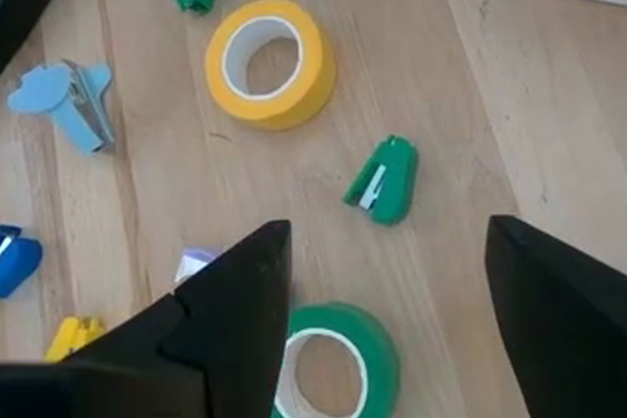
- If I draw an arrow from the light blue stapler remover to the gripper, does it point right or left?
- Right
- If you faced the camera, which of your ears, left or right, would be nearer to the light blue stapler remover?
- Right
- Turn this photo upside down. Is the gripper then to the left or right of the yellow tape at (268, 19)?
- Left
